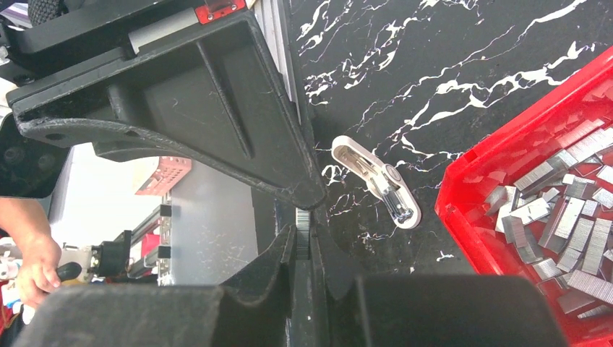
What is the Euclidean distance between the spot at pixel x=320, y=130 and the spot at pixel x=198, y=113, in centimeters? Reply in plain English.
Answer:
Measured point to point, the spot at pixel x=320, y=130 and the spot at pixel x=198, y=113 are 31.1 centimetres apart.
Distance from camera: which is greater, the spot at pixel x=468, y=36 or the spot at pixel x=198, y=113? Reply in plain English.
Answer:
Between the spot at pixel x=198, y=113 and the spot at pixel x=468, y=36, the one that lies farther from the camera is the spot at pixel x=468, y=36.
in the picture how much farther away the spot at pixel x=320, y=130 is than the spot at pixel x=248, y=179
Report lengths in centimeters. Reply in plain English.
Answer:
The spot at pixel x=320, y=130 is farther from the camera than the spot at pixel x=248, y=179 by 30.3 centimetres.
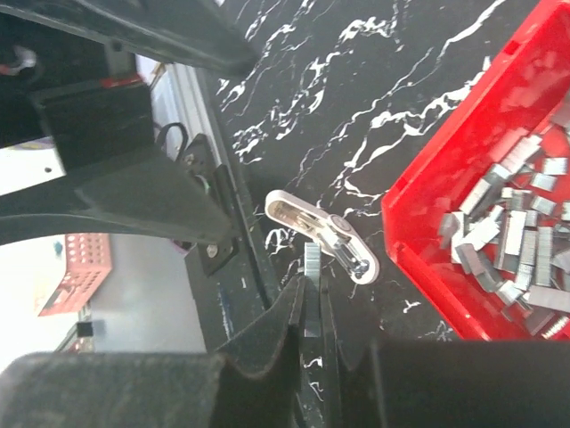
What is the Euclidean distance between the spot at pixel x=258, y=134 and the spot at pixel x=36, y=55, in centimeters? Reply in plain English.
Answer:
Measured point to point, the spot at pixel x=258, y=134 and the spot at pixel x=36, y=55 are 31.0 centimetres apart.
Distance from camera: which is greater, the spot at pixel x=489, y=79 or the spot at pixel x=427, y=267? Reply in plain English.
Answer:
Between the spot at pixel x=427, y=267 and the spot at pixel x=489, y=79, the one that lies farther from the camera is the spot at pixel x=427, y=267.
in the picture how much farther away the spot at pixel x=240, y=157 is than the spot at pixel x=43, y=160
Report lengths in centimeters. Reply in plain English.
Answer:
The spot at pixel x=240, y=157 is farther from the camera than the spot at pixel x=43, y=160 by 7.0 centimetres.
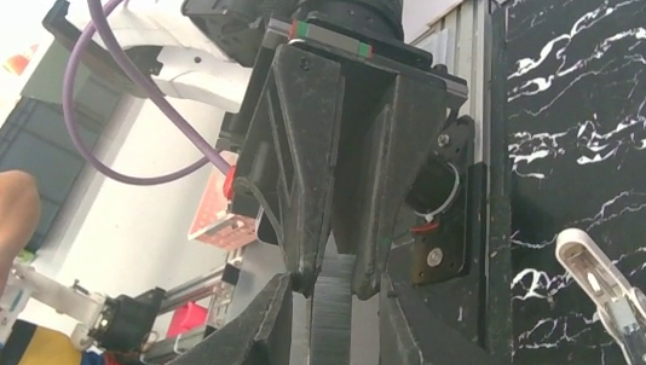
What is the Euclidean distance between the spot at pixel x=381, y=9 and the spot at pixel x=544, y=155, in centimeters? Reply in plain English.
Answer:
Measured point to point, the spot at pixel x=381, y=9 and the spot at pixel x=544, y=155 are 31.3 centimetres apart.
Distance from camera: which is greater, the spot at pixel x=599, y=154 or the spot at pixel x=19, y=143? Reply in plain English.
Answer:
Between the spot at pixel x=19, y=143 and the spot at pixel x=599, y=154, the one that lies farther from the camera is the spot at pixel x=19, y=143.
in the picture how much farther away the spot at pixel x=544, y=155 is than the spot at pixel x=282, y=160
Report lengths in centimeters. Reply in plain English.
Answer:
The spot at pixel x=544, y=155 is farther from the camera than the spot at pixel x=282, y=160 by 29.9 centimetres.
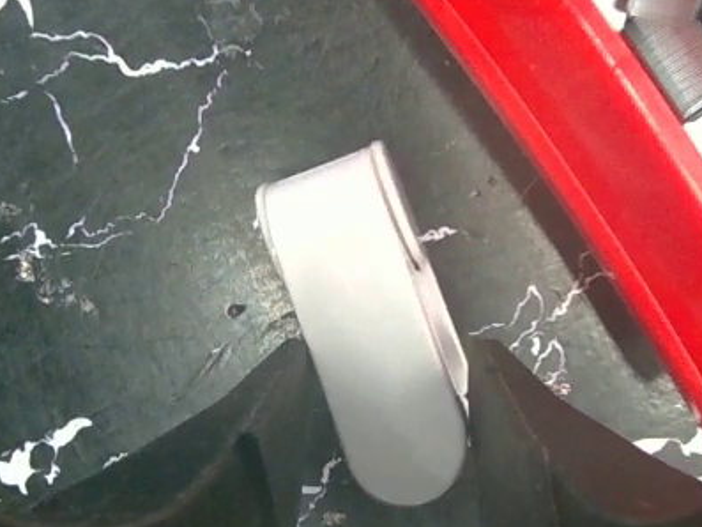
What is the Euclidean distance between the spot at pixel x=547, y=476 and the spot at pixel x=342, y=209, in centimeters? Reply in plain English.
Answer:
Measured point to point, the spot at pixel x=547, y=476 and the spot at pixel x=342, y=209 are 6.7 centimetres apart.
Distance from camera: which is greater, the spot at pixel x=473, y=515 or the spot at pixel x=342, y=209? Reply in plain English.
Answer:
Between the spot at pixel x=342, y=209 and the spot at pixel x=473, y=515, the one that lies farther from the camera is the spot at pixel x=473, y=515.
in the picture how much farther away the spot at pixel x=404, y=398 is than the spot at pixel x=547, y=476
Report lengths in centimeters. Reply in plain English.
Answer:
The spot at pixel x=404, y=398 is farther from the camera than the spot at pixel x=547, y=476 by 5.1 centimetres.
